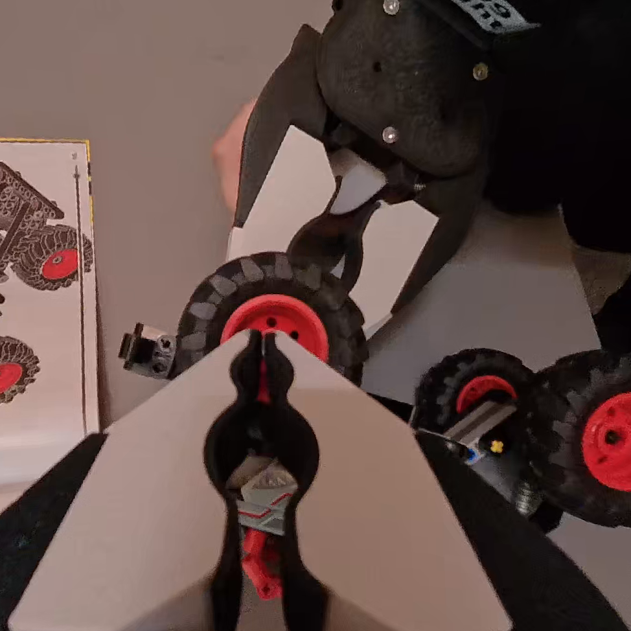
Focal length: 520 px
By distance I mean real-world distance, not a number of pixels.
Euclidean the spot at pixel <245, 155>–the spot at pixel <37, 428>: 5.5 in
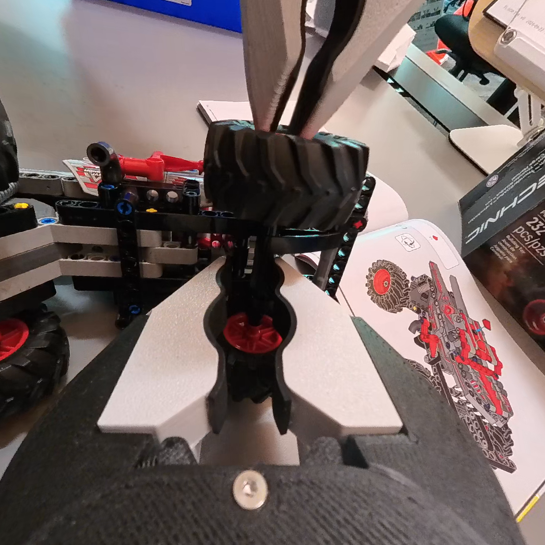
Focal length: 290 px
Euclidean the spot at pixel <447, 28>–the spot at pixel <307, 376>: 98.2 in
